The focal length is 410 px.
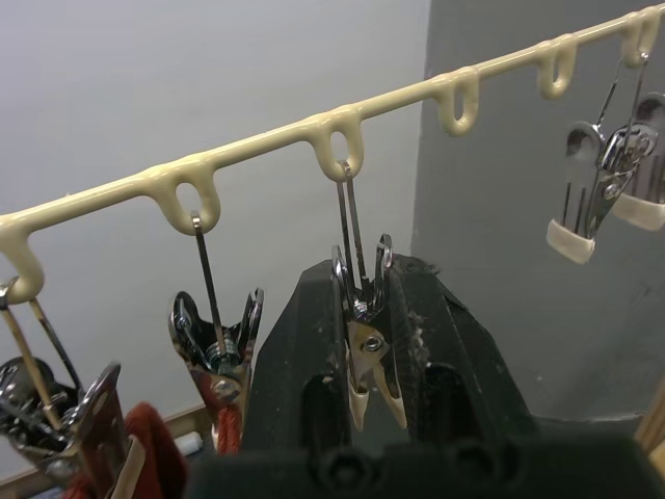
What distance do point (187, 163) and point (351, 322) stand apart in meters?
0.06

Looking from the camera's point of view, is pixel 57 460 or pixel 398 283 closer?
pixel 398 283

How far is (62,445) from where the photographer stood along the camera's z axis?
0.13 meters

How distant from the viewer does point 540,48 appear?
0.468 ft

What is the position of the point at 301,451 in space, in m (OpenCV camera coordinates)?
(-0.005, 0.027, 0.054)

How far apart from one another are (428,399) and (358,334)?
39 millimetres

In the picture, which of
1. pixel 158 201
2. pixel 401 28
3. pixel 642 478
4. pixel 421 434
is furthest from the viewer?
pixel 401 28

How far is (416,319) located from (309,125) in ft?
0.22

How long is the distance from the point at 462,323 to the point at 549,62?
0.12 meters

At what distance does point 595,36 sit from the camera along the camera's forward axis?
15.5 cm

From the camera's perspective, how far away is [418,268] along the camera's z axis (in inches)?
3.51

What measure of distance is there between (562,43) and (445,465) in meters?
0.15

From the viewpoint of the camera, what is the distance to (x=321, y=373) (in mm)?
65

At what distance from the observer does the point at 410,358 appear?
2.77 inches

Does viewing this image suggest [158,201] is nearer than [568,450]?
No

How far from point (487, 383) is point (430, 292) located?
0.072 ft

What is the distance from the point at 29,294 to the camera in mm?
109

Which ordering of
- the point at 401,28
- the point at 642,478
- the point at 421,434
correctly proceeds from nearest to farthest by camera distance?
the point at 642,478 < the point at 421,434 < the point at 401,28

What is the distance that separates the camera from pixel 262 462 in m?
0.05

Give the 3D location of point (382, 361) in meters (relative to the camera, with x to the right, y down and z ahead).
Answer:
(0.013, 0.030, 0.109)

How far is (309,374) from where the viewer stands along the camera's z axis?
0.06 meters

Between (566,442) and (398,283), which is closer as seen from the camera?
(566,442)

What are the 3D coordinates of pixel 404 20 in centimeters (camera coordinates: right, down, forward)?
(13.2, -43.9, 78.1)
